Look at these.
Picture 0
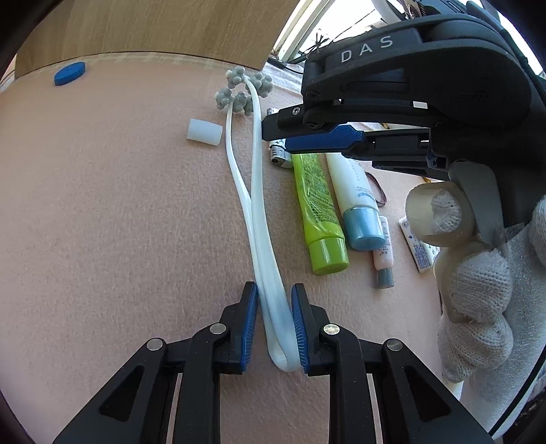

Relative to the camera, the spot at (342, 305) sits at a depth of 0.160 metres.
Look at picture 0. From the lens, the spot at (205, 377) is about 0.051 metres away.
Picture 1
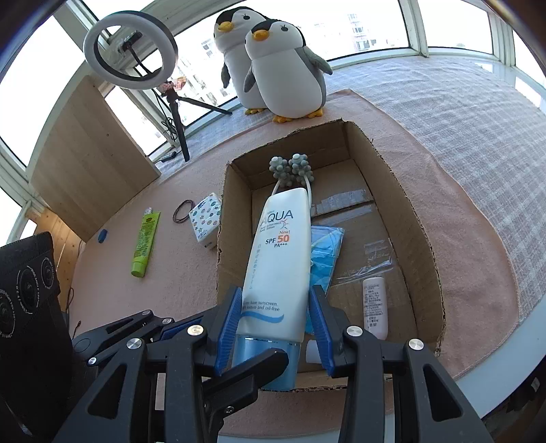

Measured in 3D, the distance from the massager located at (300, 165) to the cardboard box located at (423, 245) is 0.163 metres.
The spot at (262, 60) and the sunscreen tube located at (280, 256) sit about 0.345 metres from each other.
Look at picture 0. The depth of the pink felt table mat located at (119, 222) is 0.109 metres.
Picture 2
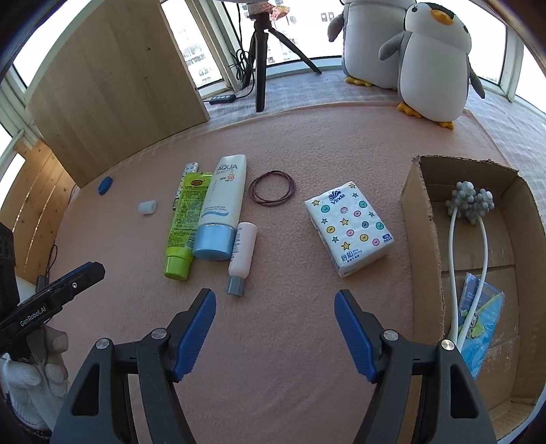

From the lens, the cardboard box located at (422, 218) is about 0.134 metres away.
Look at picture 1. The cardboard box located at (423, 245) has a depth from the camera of 0.129 metres.
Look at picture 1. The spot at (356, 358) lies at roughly 0.061 metres from the camera.
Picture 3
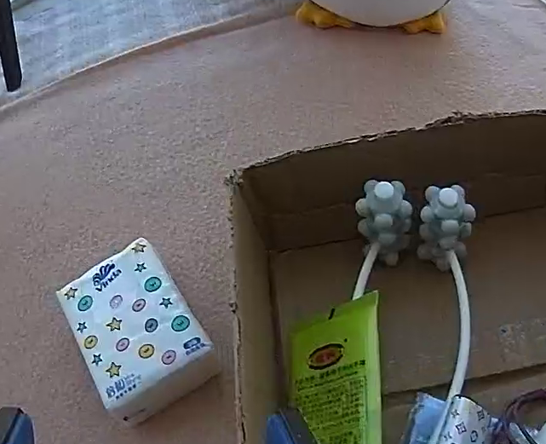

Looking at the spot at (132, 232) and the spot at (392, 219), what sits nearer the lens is the spot at (392, 219).
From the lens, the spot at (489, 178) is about 0.238 metres away.
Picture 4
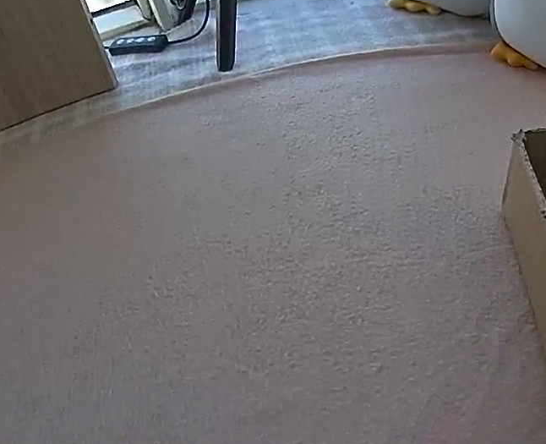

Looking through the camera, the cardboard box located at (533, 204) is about 0.242 metres away.
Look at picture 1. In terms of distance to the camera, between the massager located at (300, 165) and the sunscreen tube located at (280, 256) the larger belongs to the massager.
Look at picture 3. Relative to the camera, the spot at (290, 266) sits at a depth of 0.257 metres.
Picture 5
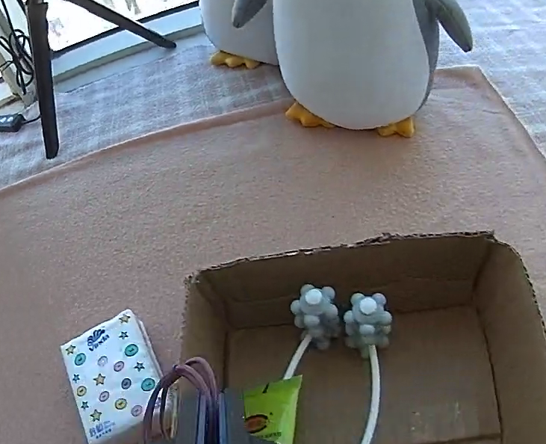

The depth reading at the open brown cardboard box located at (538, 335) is 0.185 metres.
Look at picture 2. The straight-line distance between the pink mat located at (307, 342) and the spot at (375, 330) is 0.105 metres.
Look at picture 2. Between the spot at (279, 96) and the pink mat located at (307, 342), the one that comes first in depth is the pink mat located at (307, 342).
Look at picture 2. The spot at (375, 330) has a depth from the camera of 0.074 metres.
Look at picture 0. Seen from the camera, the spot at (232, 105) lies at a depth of 0.179 metres.
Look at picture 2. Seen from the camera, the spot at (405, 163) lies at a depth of 0.213 metres.
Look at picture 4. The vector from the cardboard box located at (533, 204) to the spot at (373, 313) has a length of 0.107 metres.
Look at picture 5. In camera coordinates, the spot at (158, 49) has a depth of 0.522 metres.
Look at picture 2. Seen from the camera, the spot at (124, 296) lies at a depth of 0.236 metres.
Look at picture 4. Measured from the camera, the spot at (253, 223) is 0.340 metres away.
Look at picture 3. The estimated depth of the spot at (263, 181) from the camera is 0.224 metres.
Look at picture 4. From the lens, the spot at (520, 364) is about 0.246 metres away.
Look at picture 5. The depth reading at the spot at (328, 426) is 0.228 metres.
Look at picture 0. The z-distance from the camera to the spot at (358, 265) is 0.186 metres.
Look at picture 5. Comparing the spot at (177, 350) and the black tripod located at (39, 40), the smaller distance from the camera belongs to the spot at (177, 350).
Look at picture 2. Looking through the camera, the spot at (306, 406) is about 0.138 metres away.
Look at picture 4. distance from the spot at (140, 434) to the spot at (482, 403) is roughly 0.181 metres
